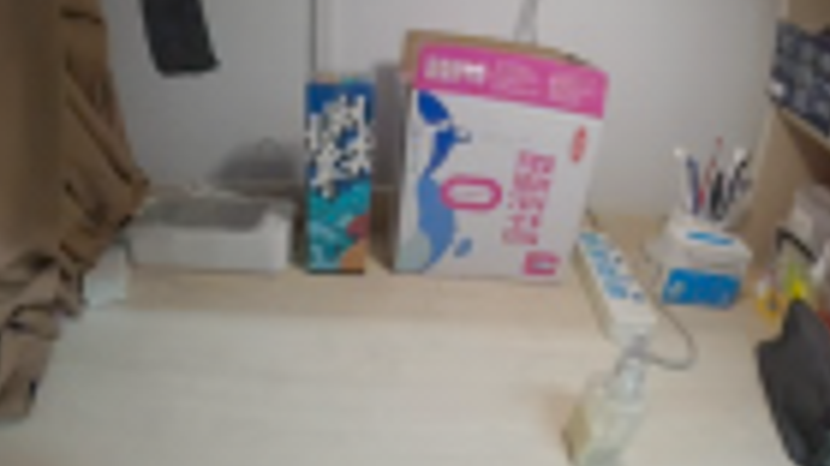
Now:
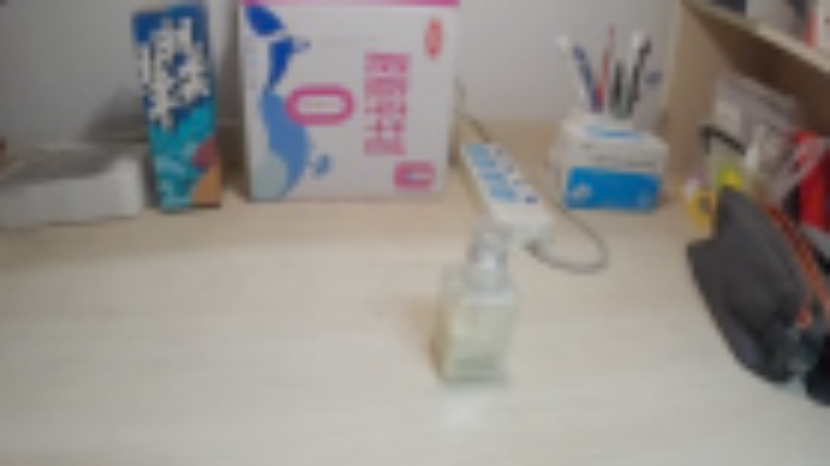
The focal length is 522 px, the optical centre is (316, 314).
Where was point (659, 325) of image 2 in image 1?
[732, 422]
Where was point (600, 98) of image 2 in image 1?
[700, 202]
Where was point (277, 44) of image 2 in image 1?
[441, 133]
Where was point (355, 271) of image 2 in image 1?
[494, 356]
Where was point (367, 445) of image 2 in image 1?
out of view
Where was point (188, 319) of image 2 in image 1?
[351, 391]
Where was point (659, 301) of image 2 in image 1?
[733, 399]
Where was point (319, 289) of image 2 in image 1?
[465, 372]
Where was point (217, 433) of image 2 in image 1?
out of view
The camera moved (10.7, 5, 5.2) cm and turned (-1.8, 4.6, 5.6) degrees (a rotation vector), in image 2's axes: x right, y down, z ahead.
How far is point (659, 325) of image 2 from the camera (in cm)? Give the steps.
Match in image 1: (732, 422)
Lens distortion: too large to triangulate
Depth ≈ 40.6 cm
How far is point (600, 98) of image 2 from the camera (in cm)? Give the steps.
Match in image 1: (700, 202)
Lens distortion: too large to triangulate
Depth ≈ 53.9 cm
